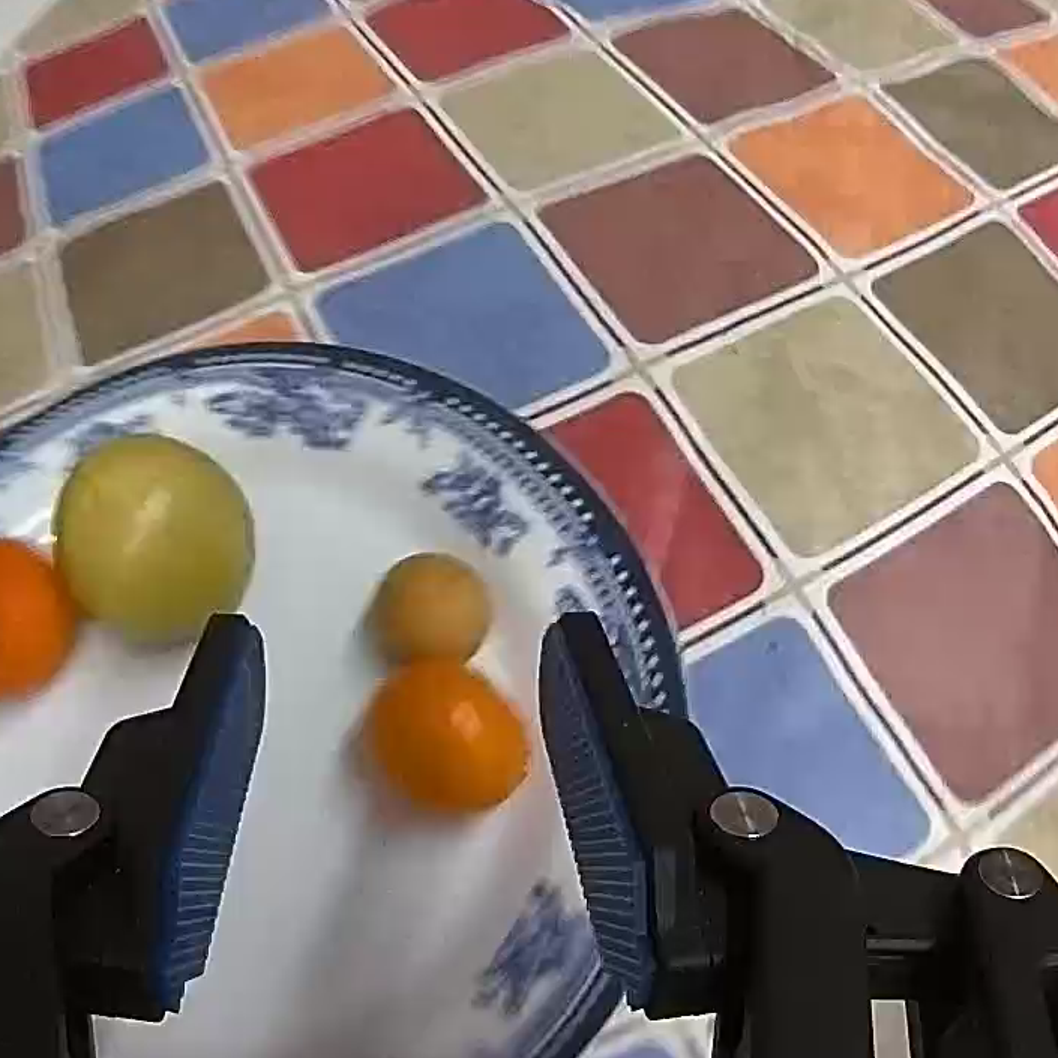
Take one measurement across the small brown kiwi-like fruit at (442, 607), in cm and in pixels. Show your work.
Actual size ≈ 2.7 cm
Endpoints: (371, 607), (491, 607)
Apparent size = 491 - 371 = 120 px
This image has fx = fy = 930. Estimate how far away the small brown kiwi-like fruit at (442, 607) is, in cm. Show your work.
Depth = focal length × actual size / apparent size = 930 × 2.7 / 120 = 20.9 cm
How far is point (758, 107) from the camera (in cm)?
31.0
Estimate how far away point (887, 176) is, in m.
0.282
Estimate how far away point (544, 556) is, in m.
0.211
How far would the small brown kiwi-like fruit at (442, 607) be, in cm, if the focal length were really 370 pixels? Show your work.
Depth = focal length × actual size / apparent size = 370 × 2.7 / 120 = 8.3 cm
